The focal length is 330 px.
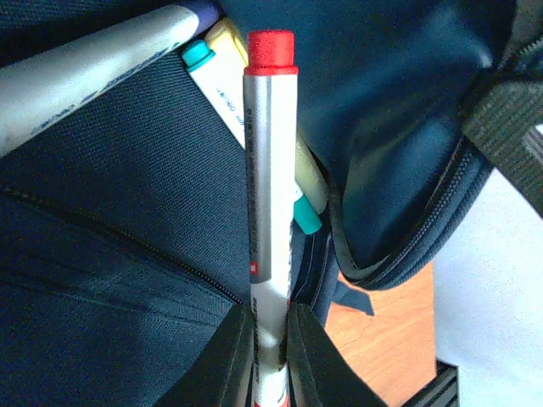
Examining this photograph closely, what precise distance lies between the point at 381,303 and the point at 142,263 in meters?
0.34

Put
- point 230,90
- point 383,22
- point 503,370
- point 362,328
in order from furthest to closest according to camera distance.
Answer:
point 503,370 > point 362,328 > point 230,90 > point 383,22

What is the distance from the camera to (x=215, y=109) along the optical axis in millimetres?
150

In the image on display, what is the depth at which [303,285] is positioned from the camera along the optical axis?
0.737 feet

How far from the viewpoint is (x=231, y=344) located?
67 mm

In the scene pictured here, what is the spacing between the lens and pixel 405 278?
0.14m

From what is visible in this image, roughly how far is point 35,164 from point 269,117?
0.08 metres

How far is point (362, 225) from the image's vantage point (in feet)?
0.51

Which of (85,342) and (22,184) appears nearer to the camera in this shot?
(22,184)

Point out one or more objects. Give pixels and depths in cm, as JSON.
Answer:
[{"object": "teal-capped marker", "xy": [200, 58], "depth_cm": 12.9}, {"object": "red-capped marker", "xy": [270, 170], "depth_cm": 7.1}, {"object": "grey marker", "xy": [93, 72], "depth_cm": 8.2}]

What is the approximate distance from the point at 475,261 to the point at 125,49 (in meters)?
0.59

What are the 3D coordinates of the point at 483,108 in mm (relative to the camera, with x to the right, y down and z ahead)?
(55, -25, 84)

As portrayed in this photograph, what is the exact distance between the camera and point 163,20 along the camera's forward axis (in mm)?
107

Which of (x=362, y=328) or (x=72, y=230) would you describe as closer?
(x=72, y=230)

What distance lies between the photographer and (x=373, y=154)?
0.433 ft

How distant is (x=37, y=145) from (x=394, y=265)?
134mm

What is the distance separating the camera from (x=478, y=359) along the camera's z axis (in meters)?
0.53

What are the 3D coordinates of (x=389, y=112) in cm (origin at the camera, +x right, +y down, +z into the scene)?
(4.2, -3.2, 11.4)
